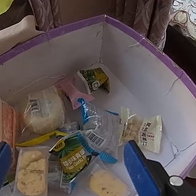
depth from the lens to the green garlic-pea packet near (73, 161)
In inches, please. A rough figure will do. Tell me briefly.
9 inches or so.
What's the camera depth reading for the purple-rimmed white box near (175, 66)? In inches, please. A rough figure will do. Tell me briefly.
Close to 9 inches.
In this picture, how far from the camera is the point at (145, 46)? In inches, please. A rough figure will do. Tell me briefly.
10 inches, roughly.
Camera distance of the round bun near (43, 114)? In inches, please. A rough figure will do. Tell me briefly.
10 inches, roughly.
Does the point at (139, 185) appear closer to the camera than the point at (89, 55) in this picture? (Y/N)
Y.
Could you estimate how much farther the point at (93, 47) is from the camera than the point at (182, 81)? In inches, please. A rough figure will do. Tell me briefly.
4 inches more distance.
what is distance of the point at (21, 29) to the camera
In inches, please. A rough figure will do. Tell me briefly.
Estimated at 9 inches.
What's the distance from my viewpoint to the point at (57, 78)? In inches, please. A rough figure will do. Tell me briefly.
The depth is 13 inches.
